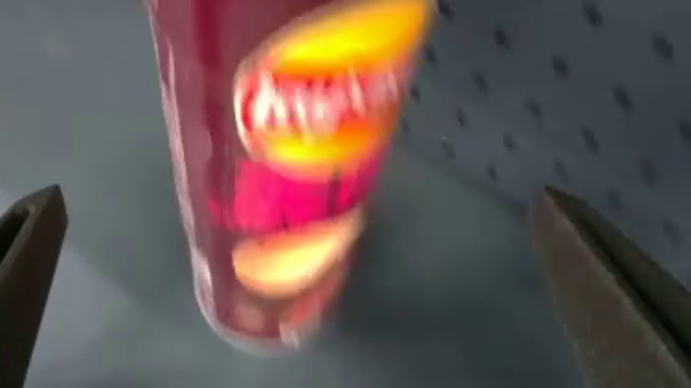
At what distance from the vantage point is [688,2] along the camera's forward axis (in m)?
0.220

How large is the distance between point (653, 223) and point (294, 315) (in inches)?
6.33

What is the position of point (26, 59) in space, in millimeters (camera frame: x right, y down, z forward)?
(-186, -79, 331)

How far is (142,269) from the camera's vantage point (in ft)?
0.875

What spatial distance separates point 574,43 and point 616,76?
0.020 m

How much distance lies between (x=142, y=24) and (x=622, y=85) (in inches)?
10.21

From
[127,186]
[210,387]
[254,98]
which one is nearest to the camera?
[254,98]

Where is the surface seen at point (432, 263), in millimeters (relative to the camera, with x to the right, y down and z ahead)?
(39, 34, 293)

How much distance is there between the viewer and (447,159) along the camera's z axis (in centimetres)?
31.7

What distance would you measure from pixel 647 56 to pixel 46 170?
0.266 m

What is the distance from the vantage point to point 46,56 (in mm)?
334

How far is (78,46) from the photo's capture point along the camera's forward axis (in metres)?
0.342

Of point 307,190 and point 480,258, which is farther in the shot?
point 480,258

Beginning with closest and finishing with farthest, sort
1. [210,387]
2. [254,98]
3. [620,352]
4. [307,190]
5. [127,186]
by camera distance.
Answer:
1. [620,352]
2. [254,98]
3. [307,190]
4. [210,387]
5. [127,186]

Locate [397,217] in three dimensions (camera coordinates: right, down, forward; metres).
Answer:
(0.024, 0.012, 0.303)

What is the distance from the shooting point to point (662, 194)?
0.270 meters

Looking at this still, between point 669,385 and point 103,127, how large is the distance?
11.42 inches

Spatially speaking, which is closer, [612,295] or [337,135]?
[612,295]

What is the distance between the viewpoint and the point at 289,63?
0.376 feet

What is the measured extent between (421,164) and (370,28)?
0.705ft

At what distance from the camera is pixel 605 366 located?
0.102 metres

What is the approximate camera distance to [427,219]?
0.306 m

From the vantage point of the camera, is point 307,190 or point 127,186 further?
point 127,186
